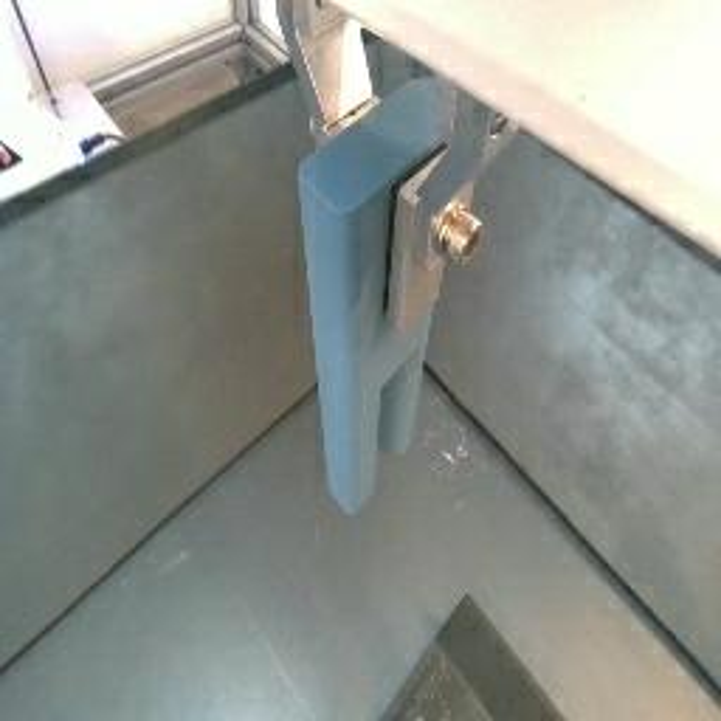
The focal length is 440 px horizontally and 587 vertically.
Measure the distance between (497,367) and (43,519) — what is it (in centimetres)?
40.0

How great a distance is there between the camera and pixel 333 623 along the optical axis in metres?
0.36

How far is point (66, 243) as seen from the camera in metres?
0.33

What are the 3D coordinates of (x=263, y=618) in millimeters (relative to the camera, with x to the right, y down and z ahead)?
(-72, 156, 357)

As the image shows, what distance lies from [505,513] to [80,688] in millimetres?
365

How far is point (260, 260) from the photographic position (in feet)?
1.34

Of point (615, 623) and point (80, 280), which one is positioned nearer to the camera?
point (80, 280)

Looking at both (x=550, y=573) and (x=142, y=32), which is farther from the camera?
(x=142, y=32)

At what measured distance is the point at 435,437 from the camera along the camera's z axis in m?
0.44

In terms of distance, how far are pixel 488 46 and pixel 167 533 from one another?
0.39 m

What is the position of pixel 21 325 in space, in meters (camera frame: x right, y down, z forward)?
(-0.240, -0.021, 0.316)

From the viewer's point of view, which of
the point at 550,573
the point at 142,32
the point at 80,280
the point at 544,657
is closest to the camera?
the point at 80,280

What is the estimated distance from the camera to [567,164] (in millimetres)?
414

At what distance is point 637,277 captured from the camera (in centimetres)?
38.3

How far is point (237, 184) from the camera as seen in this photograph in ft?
1.29

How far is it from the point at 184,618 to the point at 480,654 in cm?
23.4

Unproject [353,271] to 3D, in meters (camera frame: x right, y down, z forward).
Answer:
(0.000, -0.021, 0.134)

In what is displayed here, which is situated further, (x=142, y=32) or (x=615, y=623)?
(x=142, y=32)

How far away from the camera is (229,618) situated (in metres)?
0.35

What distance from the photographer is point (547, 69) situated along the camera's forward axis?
7.1cm

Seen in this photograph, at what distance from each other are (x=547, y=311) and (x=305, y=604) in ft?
0.97

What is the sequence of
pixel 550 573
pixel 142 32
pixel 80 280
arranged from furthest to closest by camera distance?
1. pixel 142 32
2. pixel 550 573
3. pixel 80 280

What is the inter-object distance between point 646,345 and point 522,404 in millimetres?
110
